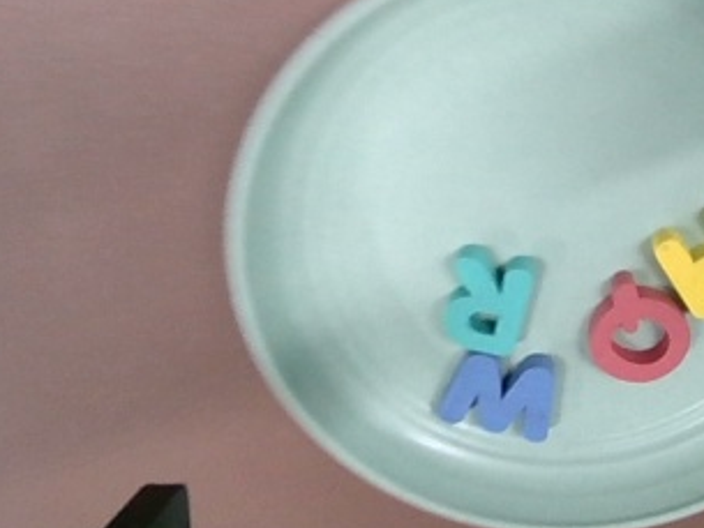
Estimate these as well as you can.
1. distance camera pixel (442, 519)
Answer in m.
Around 0.350 m.
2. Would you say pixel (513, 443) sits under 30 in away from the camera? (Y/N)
Y
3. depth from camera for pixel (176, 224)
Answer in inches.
Approximately 12.2 in.
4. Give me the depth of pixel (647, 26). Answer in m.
About 0.240 m from the camera.
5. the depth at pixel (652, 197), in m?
It's roughly 0.265 m from the lens.
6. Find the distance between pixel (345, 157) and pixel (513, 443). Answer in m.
approx 0.118 m
